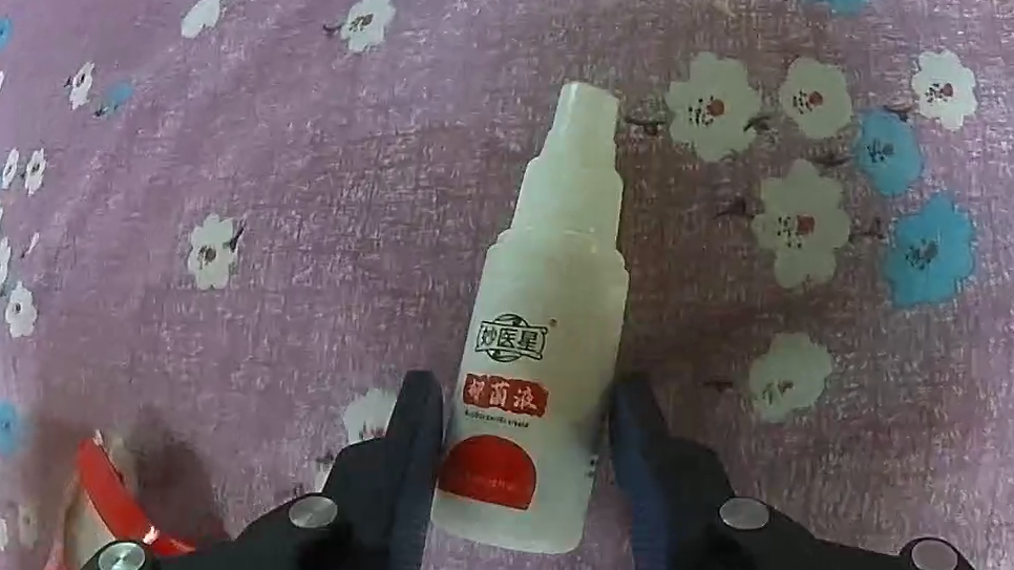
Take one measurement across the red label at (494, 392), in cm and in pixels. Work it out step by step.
Actual size: about 1.5 cm
Edges: (462, 387), (546, 402)
Size in pixels = sqrt((546 - 462)^2 + (402 - 387)^2) = 85 px
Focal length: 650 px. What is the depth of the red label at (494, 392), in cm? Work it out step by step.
Depth = focal length * actual size / size in pixels = 650 * 1.5 / 85 = 11.5 cm
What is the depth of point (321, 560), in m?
0.070
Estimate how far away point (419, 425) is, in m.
0.099
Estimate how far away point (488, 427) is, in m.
0.104
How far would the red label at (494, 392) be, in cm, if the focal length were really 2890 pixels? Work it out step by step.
Depth = focal length * actual size / size in pixels = 2890 * 1.5 / 85 = 51.0 cm
